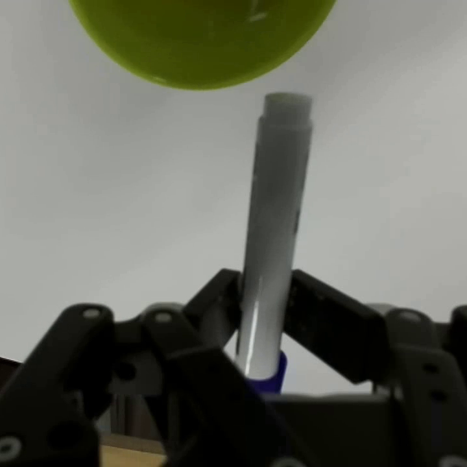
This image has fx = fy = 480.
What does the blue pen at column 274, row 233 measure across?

1.5 centimetres

